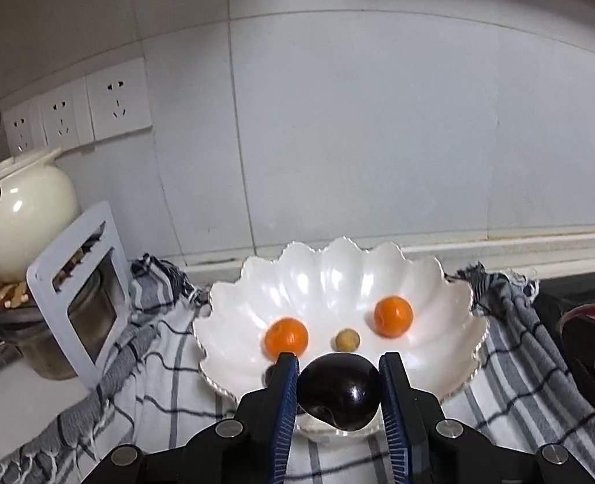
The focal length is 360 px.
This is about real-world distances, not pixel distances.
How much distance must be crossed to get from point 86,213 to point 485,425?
473 millimetres

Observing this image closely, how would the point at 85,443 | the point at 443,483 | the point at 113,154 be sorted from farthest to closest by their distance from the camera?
the point at 113,154
the point at 85,443
the point at 443,483

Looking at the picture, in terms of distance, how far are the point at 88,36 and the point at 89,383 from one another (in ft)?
1.354

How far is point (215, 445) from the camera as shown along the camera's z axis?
0.068 meters

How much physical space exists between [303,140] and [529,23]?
34.9 cm

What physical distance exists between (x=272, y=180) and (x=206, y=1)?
243 mm

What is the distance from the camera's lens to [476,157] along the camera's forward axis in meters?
0.423

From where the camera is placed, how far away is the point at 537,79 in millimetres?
365

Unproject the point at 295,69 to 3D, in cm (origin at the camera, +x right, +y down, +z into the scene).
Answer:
(-0.6, -20.0, 37.7)

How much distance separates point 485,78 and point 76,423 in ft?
2.026

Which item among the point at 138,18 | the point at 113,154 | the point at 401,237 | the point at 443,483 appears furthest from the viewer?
the point at 401,237

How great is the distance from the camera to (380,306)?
0.369 meters

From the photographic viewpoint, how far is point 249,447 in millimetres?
71

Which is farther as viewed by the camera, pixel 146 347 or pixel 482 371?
pixel 146 347

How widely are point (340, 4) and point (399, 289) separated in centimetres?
35.0

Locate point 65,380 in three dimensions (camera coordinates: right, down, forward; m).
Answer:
(-0.303, 0.166, 0.358)

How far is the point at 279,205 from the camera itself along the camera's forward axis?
457 millimetres

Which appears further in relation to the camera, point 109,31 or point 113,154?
point 113,154

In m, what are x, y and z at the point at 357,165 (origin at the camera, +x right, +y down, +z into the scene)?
(0.073, -0.096, 0.432)

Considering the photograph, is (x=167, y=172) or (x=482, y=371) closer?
(x=482, y=371)

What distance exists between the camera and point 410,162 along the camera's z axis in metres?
0.430

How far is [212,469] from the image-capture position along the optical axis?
0.060 m

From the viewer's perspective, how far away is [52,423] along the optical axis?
0.276 meters
